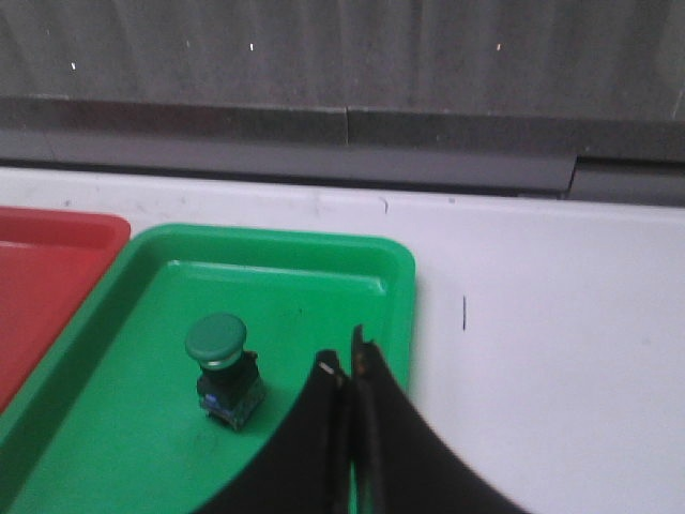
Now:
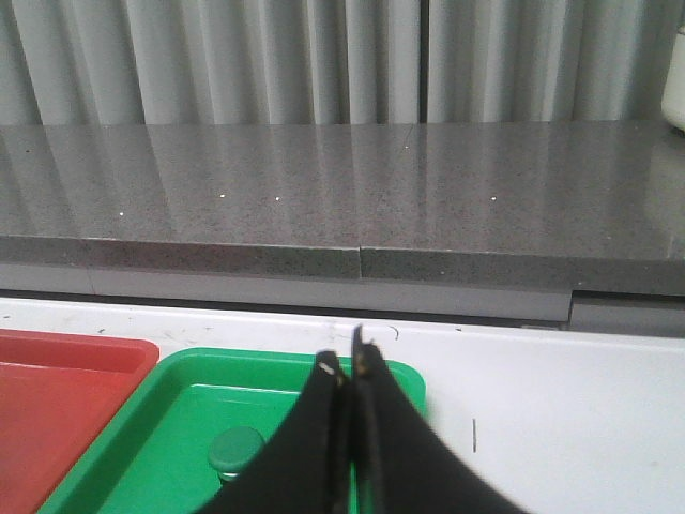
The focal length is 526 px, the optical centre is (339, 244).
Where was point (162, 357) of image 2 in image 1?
[134, 233]
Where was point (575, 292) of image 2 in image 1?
[580, 159]
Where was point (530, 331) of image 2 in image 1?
[527, 199]
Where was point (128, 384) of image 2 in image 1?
[100, 264]
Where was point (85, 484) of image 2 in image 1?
[62, 370]
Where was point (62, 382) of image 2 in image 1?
[30, 259]
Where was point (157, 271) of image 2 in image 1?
[121, 135]
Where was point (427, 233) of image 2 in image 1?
[422, 90]
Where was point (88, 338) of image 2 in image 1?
[53, 213]
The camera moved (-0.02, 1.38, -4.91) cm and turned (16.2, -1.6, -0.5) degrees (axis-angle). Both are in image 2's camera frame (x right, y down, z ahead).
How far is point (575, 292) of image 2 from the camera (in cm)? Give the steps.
Match in image 1: (580, 159)
Lens distortion: small
With the camera's turn undone = (580, 159) rotated by (-16.2, 1.6, 0.5) degrees = (597, 311)
Disparity in x = 597 - 575 = 22 px
Pixels from centre = 597 - 339 = 258 px
Depth = (focal length · move right - pixels from centre · move ahead) / disparity = (526 · (-0.02) - 258 · (-4.91)) / 22 = (-10.52 - (-1266.78)) / 22 = 1256.26 / 22 = 57.1 cm
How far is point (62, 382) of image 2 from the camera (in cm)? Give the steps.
Match in image 1: (30, 259)
Lens distortion: small
With the camera's turn undone = (30, 259) rotated by (-16.2, 1.6, 0.5) degrees = (34, 409)
Disparity in x = 34 - 62 = -28 px
Pixels from centre = 34 - 339 = -305 px
Depth = (focal length · move right - pixels from centre · move ahead) / disparity = (526 · (-0.02) - (-305) · (-4.91)) / (-28) = (-10.52 - 1497.55) / (-28) = -1508.07 / (-28) = 53.9 cm
